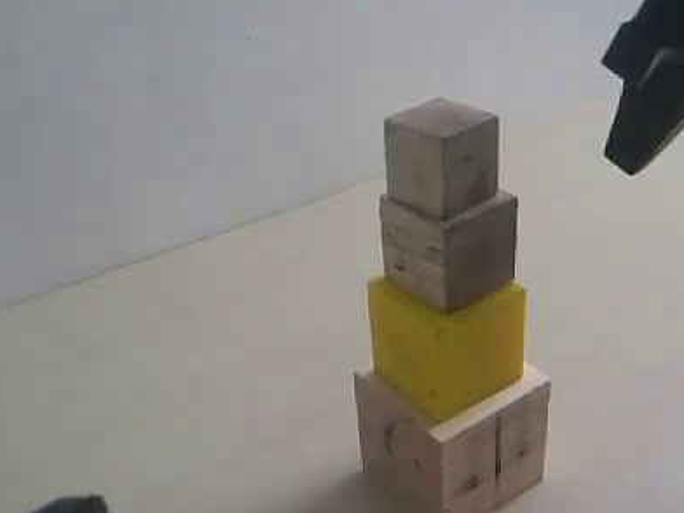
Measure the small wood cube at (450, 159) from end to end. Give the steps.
Real size ≈ 5.3 cm
Edge pixels: (386, 159), (498, 159)
Size in the image = 498 − 386 = 112 px
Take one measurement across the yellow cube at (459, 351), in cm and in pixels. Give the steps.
Real size ≈ 8.0 cm
Edge pixels: (373, 348), (521, 354)
Size in the image = √((521 − 373)² + (354 − 348)²) = 148 px
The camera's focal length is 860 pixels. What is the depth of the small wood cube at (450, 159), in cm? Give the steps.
Distance = focal length × real size / size in the image = 860 × 5.3 / 112 = 40.7 cm
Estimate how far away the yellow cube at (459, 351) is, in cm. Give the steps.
Distance = focal length × real size / size in the image = 860 × 8.0 / 148 = 46.5 cm
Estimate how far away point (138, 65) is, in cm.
66.5
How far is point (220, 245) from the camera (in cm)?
75.8
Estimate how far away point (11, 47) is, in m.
0.605
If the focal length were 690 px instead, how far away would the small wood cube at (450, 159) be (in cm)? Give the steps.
Distance = focal length × real size / size in the image = 690 × 5.3 / 112 = 32.7 cm
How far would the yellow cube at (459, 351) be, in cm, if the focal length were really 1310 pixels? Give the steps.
Distance = focal length × real size / size in the image = 1310 × 8.0 / 148 = 70.8 cm
